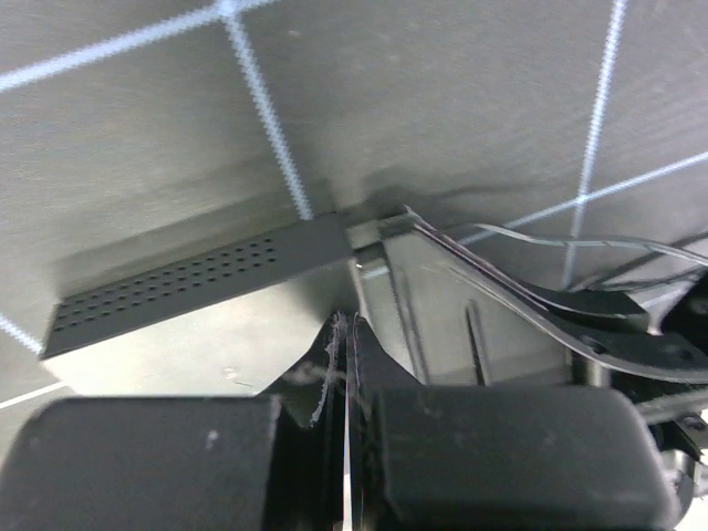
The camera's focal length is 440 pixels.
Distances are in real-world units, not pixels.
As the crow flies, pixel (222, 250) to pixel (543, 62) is 0.111 m.
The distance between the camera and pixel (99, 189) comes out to 0.116 m.
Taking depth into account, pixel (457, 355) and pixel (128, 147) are 0.118 m apart.
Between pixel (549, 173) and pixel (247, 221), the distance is 0.105 m.
